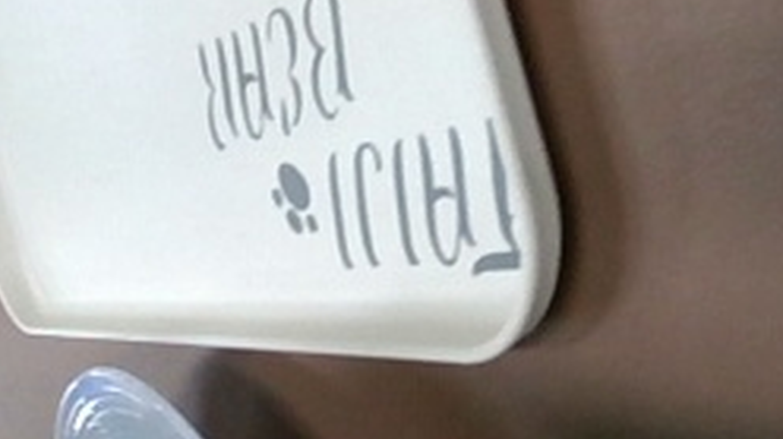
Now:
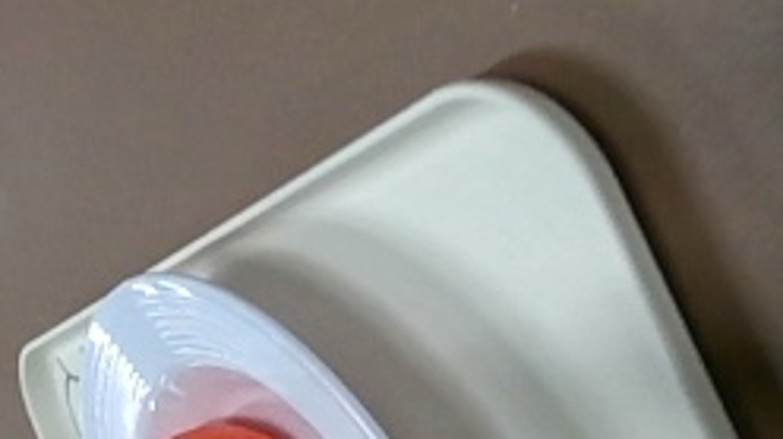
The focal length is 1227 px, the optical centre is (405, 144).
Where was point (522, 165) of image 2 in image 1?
out of view
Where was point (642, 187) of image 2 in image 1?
out of view
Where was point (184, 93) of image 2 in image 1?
out of view
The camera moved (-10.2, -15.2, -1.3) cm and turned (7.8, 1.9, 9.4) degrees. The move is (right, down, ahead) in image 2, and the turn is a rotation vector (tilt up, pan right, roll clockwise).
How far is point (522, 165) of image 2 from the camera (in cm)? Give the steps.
Match in image 1: out of view, so can't triangulate
Depth by eye ≈ 27.1 cm
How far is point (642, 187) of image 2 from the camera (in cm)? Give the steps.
Match in image 1: out of view, so can't triangulate
Depth by eye ≈ 25.4 cm
